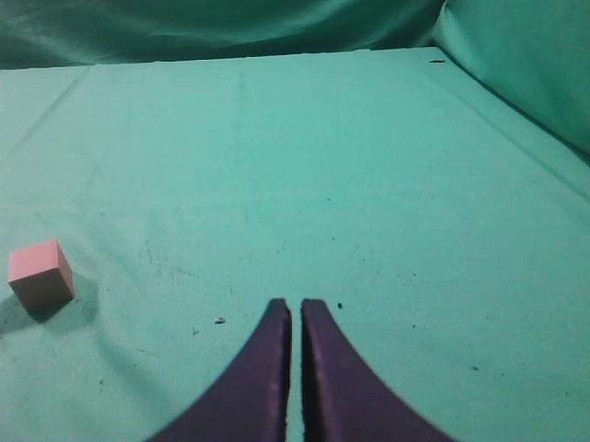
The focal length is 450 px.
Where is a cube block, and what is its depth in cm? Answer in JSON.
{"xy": [40, 273], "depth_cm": 29.3}
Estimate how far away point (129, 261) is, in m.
0.34
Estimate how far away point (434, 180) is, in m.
0.41
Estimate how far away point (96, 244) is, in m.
0.36
